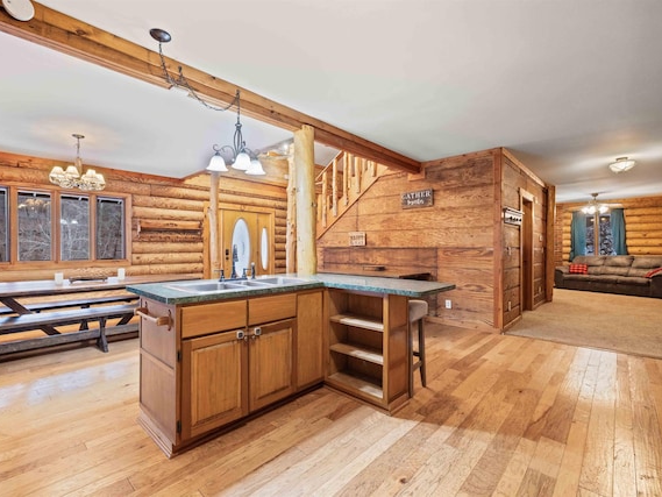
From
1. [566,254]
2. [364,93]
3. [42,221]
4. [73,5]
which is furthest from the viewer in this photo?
[566,254]

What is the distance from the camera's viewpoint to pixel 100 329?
3768 millimetres

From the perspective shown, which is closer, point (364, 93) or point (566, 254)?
point (364, 93)

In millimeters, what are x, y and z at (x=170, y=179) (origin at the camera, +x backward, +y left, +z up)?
(-6360, 3160, 1348)

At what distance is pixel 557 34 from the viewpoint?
85.7 inches

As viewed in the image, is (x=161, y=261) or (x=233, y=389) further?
(x=161, y=261)

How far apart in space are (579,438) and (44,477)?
3.13 meters

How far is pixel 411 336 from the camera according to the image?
2665 millimetres

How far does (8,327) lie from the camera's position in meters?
3.19

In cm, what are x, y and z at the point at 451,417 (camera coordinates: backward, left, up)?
(-240, -86, -121)

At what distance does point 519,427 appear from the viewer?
2.27 meters

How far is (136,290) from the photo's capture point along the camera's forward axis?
2136 millimetres

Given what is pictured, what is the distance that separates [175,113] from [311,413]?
3203mm

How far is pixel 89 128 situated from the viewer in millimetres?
3795

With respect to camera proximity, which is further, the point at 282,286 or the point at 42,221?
the point at 42,221

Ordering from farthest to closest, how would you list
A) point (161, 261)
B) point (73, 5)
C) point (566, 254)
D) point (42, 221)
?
point (566, 254)
point (161, 261)
point (42, 221)
point (73, 5)

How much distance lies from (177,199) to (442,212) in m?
5.01

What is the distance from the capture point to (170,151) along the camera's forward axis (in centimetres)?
477

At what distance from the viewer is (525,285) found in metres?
6.11

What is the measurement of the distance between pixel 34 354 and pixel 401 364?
13.2 ft

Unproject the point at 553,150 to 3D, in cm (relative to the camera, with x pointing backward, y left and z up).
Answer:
(-475, -311, 137)

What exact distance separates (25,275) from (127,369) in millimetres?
3249

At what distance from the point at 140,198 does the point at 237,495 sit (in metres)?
5.81
